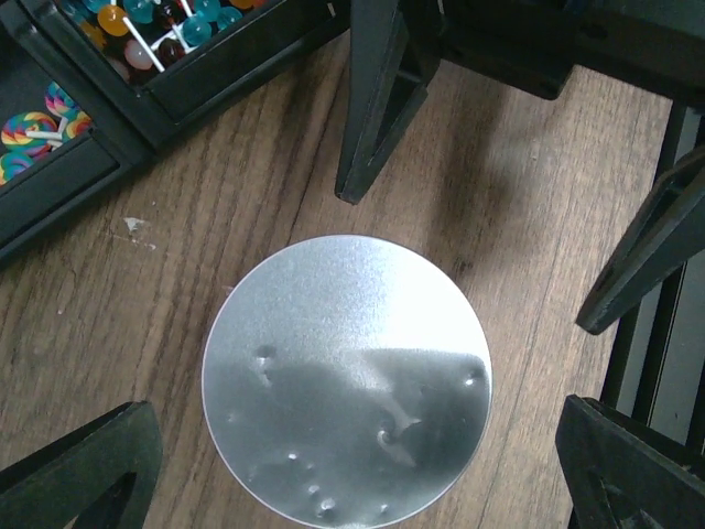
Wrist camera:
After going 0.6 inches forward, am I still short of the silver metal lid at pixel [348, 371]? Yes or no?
Yes.
